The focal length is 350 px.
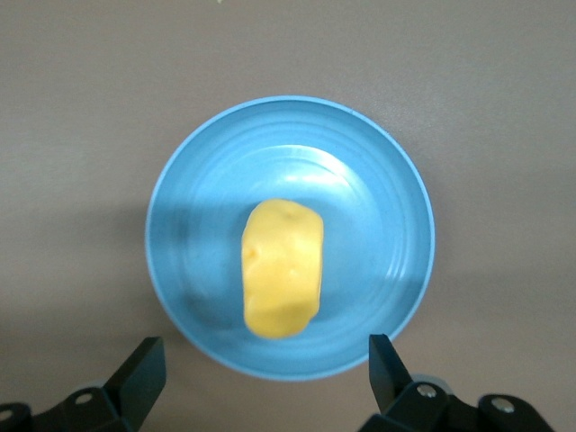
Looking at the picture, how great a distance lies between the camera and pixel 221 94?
24.9 centimetres

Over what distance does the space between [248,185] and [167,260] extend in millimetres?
79

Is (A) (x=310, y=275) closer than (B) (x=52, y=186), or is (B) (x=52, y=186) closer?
(A) (x=310, y=275)

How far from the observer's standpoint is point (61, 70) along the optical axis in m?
0.252

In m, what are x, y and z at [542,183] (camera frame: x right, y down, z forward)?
(0.182, -0.025, 0.248)

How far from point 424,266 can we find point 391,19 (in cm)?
17.2

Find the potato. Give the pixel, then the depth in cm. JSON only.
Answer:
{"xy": [283, 267], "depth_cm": 21.6}

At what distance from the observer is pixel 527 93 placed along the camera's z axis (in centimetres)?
24.1

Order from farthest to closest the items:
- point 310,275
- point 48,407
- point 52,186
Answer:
point 48,407, point 52,186, point 310,275

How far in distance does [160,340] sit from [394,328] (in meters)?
0.161

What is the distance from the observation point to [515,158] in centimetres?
24.7

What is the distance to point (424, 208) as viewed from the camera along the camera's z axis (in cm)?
23.1

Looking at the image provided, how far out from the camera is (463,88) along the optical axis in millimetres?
243

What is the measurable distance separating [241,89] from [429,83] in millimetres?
133

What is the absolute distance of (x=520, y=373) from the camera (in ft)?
0.872

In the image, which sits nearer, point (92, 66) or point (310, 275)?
point (310, 275)

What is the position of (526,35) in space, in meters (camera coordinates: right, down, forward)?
(0.163, -0.125, 0.237)

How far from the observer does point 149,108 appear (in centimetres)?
25.2
